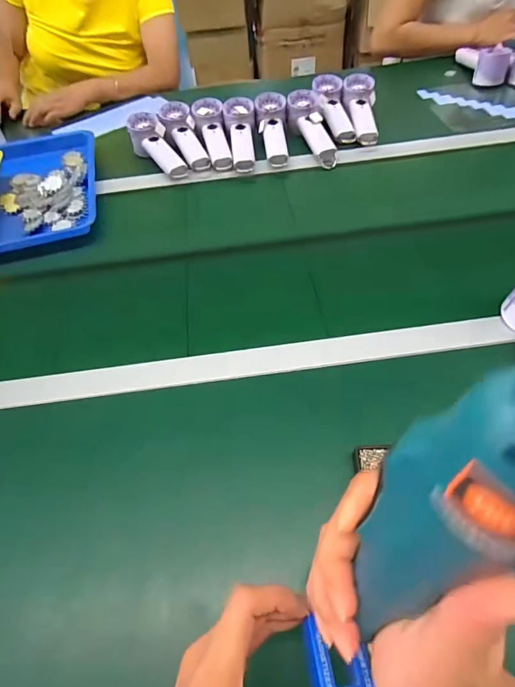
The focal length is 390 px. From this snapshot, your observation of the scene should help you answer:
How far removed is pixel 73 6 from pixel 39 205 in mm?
611

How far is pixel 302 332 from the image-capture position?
55.3cm

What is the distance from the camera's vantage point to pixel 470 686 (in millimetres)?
138

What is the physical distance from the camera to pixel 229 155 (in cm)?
74.7

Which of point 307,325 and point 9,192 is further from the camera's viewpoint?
point 9,192

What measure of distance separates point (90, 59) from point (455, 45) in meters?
0.91

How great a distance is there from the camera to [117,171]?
792mm

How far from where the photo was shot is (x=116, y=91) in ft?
3.06

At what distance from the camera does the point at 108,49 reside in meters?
1.01

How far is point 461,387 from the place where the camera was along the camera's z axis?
48.2cm

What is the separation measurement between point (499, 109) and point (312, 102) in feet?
1.28

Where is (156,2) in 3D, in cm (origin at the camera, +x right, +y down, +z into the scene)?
(-24.8, -83.9, 96.2)

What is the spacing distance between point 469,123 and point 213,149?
0.56 meters

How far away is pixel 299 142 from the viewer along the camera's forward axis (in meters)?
0.80

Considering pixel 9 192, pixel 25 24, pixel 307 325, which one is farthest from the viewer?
pixel 25 24

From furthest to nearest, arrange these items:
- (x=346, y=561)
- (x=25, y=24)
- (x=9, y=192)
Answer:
(x=25, y=24) > (x=9, y=192) > (x=346, y=561)

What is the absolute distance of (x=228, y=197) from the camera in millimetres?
719

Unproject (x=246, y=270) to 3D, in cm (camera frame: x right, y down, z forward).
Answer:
(-1.6, -10.1, 54.7)

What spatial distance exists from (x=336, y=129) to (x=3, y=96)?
76.3 centimetres

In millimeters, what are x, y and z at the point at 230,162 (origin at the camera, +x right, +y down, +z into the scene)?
(-51, -342, 742)

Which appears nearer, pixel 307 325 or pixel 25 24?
pixel 307 325

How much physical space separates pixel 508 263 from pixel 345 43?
1.88 metres

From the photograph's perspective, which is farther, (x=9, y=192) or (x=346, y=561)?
(x=9, y=192)
